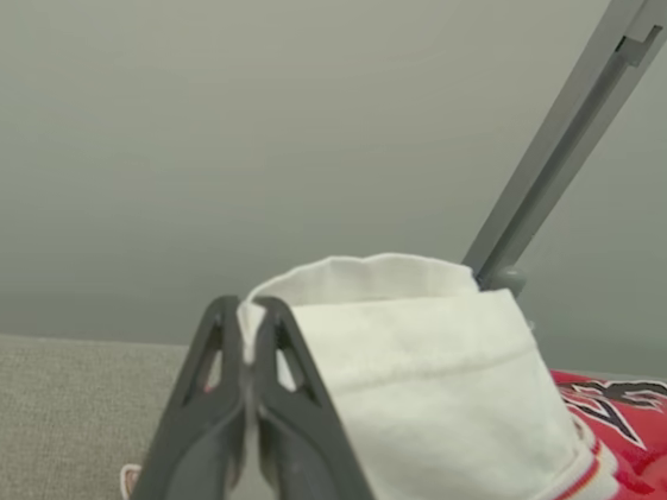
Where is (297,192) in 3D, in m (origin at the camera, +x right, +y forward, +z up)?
(-0.034, 0.546, 0.054)

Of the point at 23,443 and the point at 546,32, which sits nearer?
the point at 23,443

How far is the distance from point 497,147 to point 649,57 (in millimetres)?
144

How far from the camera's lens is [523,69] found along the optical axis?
0.52 m

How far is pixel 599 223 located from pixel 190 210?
44.1cm

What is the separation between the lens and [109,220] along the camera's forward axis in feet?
1.71

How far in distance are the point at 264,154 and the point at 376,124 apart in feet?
0.33

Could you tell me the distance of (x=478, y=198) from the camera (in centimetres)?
60.3

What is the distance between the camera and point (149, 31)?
1.389ft

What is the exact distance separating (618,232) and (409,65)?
1.118ft

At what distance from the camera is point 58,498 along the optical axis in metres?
0.21

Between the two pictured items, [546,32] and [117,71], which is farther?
[546,32]

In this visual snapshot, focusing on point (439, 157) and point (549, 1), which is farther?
point (439, 157)

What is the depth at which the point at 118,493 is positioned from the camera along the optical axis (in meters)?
0.22

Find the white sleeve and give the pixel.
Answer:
(444,400)

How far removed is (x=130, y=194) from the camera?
0.51 m

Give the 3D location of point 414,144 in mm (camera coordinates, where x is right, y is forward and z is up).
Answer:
(72, 542, 96)

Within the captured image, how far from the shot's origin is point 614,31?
0.52 meters
